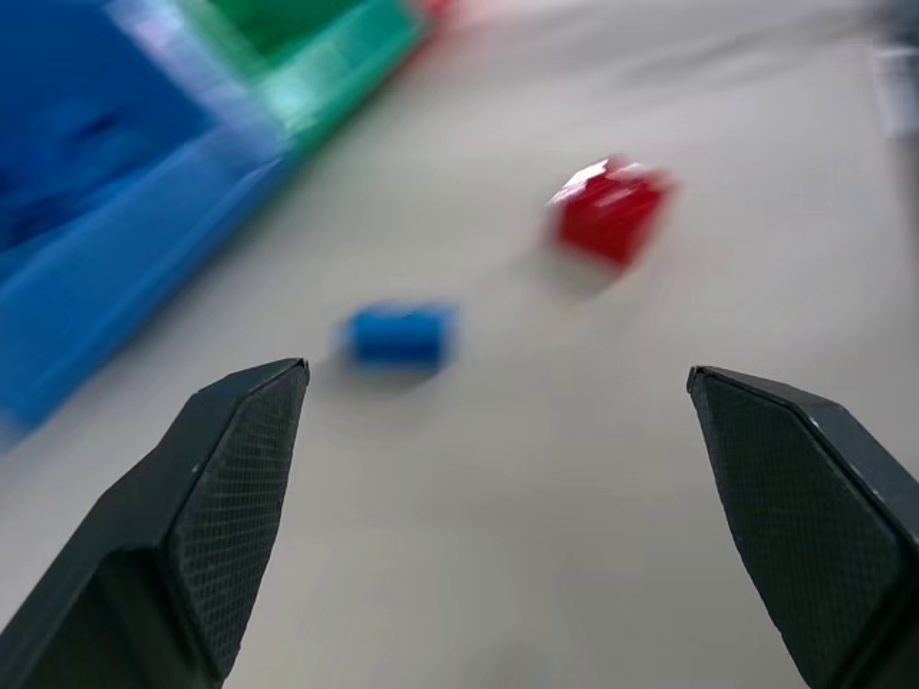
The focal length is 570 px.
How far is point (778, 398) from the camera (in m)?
0.076
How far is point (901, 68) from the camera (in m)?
0.288
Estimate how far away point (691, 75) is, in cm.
29.2
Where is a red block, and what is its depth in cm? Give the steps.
Position in the image: (610, 204)
Opposite edges: (565, 184), (651, 228)
Span in pixels = sqrt((651 - 565)**2 + (228 - 184)**2) = 97 px
Actual span ~ 3.6 cm
Depth = focal length * actual span / span in pixels = 570 * 3.6 / 97 = 21.2 cm
